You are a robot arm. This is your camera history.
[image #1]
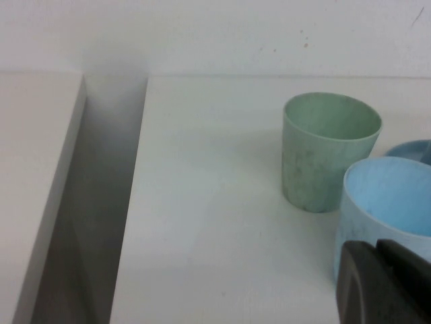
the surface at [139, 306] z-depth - 289 mm
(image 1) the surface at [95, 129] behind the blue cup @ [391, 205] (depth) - 363 mm
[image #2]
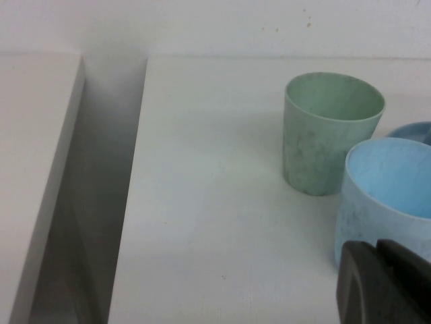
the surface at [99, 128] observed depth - 687 mm
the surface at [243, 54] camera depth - 615 mm
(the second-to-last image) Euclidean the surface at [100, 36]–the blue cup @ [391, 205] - 454 mm
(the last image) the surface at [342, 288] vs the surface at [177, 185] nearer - The surface at [342, 288]
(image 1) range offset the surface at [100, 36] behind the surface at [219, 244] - 241 mm
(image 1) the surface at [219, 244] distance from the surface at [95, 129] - 408 mm
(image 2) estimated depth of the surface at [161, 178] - 387 mm
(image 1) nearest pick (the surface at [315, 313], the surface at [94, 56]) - The surface at [315, 313]
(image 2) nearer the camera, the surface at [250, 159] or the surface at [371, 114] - The surface at [371, 114]
